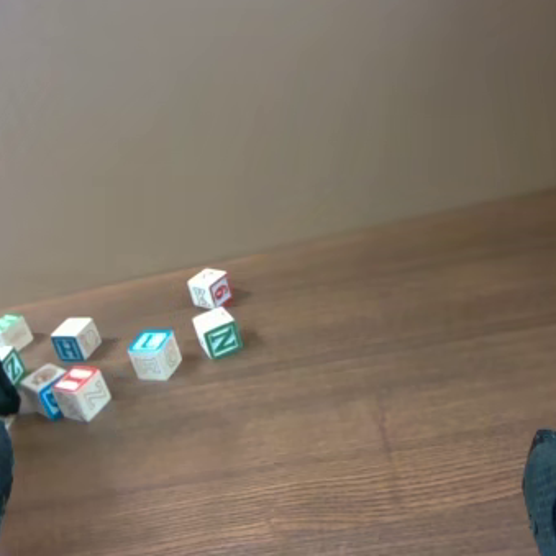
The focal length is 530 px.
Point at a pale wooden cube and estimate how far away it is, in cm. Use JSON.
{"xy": [82, 392], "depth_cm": 41.1}
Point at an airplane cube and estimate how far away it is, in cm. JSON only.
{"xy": [74, 337], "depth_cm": 48.8}
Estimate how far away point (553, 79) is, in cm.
57.9
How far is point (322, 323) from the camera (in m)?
0.471
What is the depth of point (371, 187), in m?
0.623
